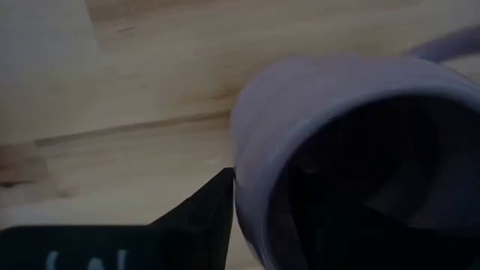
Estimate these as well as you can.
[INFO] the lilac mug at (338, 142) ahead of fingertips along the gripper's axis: 5.0 cm
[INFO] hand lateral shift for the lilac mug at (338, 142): 5.3 cm right
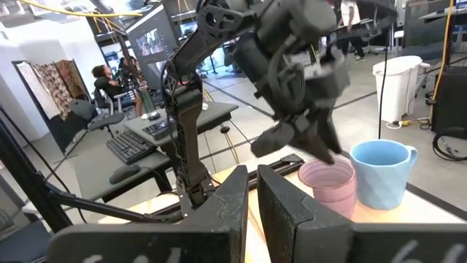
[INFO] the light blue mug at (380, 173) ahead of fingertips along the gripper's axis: 23.1 cm
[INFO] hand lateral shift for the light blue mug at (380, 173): 22.6 cm right
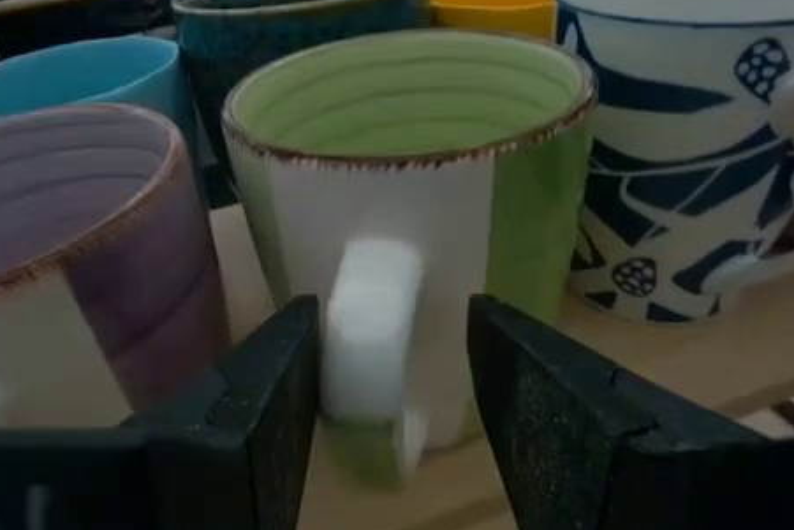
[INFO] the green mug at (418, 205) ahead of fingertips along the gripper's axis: 1.4 cm
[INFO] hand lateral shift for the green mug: 0.4 cm right
